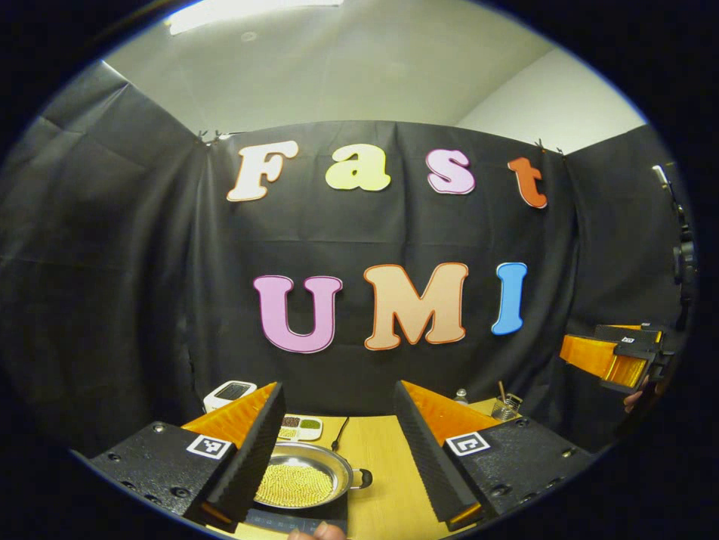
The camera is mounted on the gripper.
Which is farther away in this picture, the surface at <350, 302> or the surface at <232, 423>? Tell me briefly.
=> It would be the surface at <350, 302>.
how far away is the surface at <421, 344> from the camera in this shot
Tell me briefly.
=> Around 28.7 inches.
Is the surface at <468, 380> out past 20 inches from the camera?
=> Yep.
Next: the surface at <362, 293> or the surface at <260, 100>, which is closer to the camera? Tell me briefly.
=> The surface at <362, 293> is nearer.
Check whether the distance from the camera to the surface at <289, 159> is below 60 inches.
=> Yep.
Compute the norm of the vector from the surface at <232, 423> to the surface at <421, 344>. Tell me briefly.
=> Estimated: 28.8 inches.
